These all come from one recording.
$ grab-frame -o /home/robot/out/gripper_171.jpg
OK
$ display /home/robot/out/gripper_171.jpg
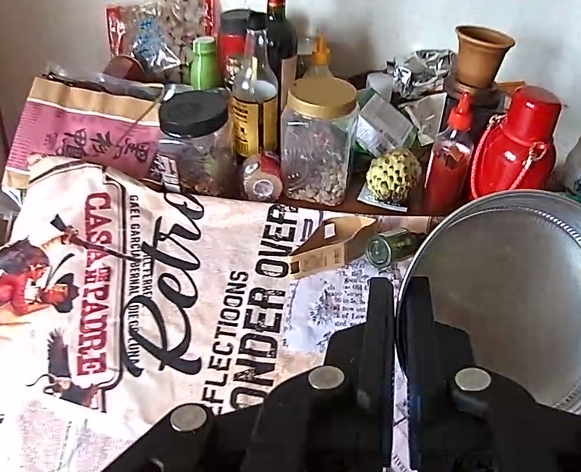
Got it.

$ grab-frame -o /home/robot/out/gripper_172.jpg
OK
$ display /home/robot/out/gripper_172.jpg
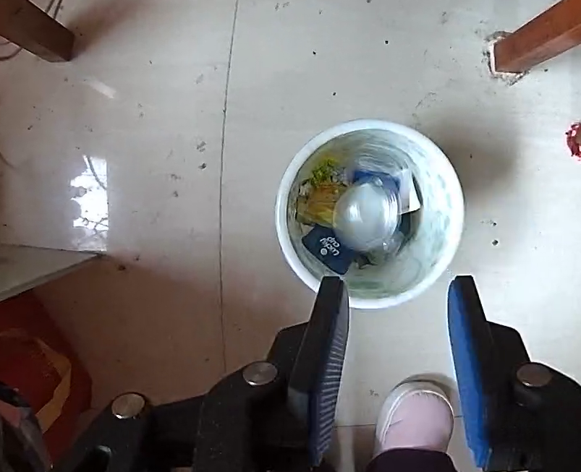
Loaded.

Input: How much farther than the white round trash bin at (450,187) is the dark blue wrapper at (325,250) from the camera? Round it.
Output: Along the optical axis, the dark blue wrapper at (325,250) is offset behind the white round trash bin at (450,187) by 0.07 m.
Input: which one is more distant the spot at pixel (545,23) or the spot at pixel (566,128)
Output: Of the pair the spot at pixel (545,23) and the spot at pixel (566,128), the one farther out is the spot at pixel (566,128).
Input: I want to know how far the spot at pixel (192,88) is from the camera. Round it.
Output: Looking through the camera, the spot at pixel (192,88) is about 0.57 m away.
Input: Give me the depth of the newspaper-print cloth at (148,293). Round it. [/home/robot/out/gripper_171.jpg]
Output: The distance between the lens and the newspaper-print cloth at (148,293) is 0.50 m.
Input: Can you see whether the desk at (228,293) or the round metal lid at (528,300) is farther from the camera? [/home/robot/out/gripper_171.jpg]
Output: Of the desk at (228,293) and the round metal lid at (528,300), the more distant from the viewpoint is the desk.
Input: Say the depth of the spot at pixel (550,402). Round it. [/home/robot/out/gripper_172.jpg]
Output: The spot at pixel (550,402) has a depth from the camera of 0.07 m.
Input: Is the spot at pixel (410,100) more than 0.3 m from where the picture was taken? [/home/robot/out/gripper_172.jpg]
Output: Yes.
